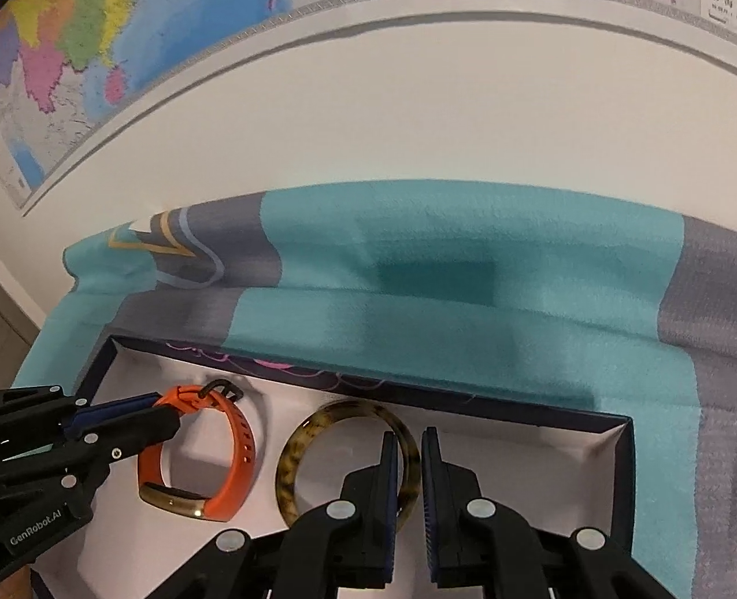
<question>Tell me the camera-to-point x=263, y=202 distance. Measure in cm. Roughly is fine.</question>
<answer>About 23 cm.</answer>
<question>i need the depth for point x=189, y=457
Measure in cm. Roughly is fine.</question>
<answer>About 15 cm.</answer>
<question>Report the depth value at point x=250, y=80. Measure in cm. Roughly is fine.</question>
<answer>About 17 cm.</answer>
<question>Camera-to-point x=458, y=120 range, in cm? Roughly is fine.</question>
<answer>About 16 cm.</answer>
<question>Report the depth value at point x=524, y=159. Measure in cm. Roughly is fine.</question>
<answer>About 16 cm.</answer>
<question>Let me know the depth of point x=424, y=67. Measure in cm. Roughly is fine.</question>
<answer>About 14 cm.</answer>
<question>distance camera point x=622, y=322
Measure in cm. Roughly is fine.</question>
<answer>About 16 cm.</answer>
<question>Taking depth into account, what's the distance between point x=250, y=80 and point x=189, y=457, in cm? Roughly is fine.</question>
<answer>About 21 cm.</answer>
